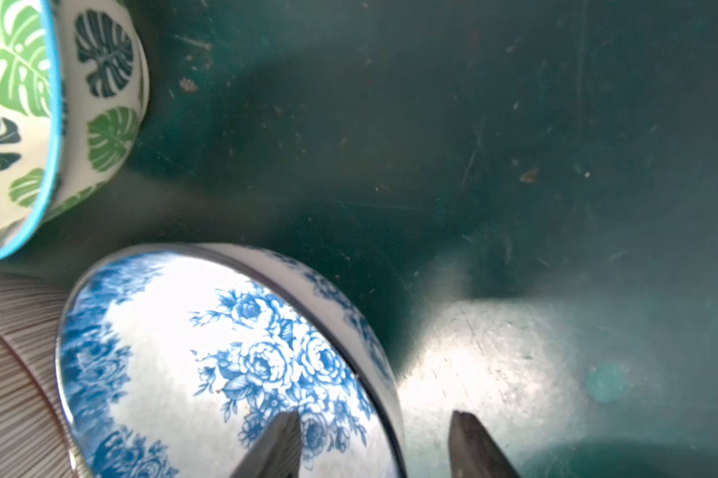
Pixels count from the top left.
Are my finger tips less than 400 millimeters off from the leaf bowl near (12, 84)?

Yep.

